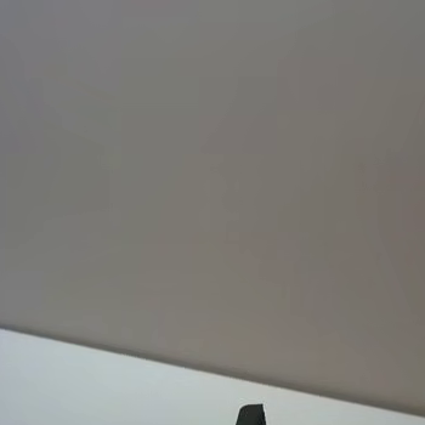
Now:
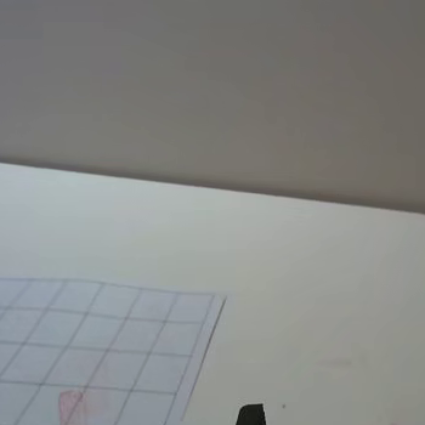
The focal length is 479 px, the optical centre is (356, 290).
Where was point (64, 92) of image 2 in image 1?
[184, 301]
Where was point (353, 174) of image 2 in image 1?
out of view
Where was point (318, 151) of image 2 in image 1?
[402, 367]
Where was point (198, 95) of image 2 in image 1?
[299, 313]
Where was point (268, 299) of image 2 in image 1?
out of view
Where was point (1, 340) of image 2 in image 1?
out of view
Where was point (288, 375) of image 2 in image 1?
out of view
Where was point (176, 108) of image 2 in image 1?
[278, 321]
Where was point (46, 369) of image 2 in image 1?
out of view
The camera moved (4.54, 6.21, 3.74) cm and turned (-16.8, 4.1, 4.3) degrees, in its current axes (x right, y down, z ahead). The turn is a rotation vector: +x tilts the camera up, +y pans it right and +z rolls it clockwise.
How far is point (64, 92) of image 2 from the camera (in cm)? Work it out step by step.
Match in image 1: (184, 301)
Lens distortion: too large to triangulate
Depth ≈ 41.9 cm
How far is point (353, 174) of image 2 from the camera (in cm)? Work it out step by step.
Match in image 1: out of view, so can't triangulate
Depth ≈ 44.6 cm
